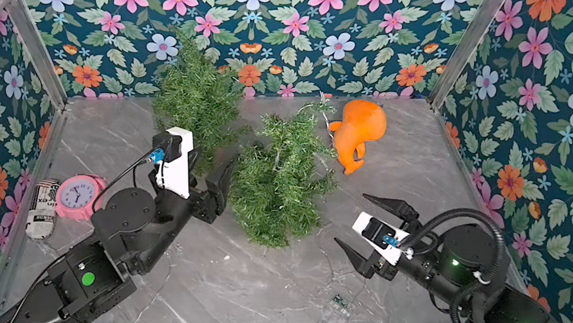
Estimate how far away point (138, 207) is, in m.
0.449
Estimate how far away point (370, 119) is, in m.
1.067
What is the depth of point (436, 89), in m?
1.223
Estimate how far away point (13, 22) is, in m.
1.013
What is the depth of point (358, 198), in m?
1.014
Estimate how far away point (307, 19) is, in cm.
105.7
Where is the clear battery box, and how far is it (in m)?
(43, 206), 0.962 m
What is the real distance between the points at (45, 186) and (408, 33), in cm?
105.0
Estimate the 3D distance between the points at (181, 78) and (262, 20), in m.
0.348
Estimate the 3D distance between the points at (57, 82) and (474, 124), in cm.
122.3
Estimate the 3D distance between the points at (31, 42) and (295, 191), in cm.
83.6
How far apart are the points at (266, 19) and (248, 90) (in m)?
0.259
